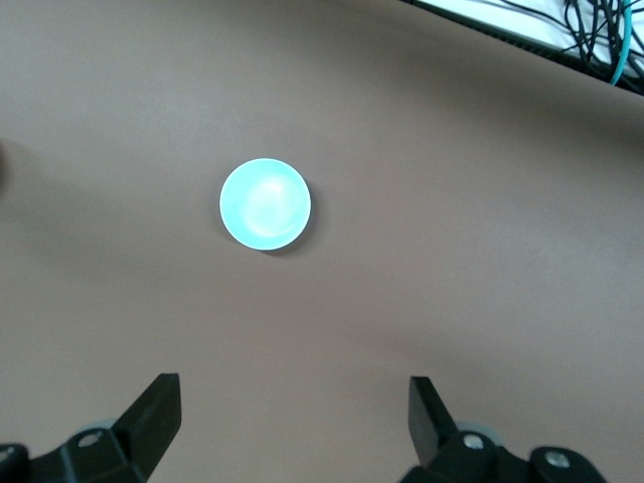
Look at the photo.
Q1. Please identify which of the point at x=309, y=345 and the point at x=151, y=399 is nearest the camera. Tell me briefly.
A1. Closer: the point at x=151, y=399

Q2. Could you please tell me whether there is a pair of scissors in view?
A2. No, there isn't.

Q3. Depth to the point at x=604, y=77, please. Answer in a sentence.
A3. I'd say 53.8 cm.

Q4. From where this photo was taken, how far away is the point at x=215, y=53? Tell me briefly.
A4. Somewhere near 54.7 cm.

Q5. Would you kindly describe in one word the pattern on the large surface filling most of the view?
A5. Plain

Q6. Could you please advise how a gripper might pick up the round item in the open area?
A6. Grip its rim gently.

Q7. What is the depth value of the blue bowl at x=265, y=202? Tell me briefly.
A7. 54.8 cm from the camera.

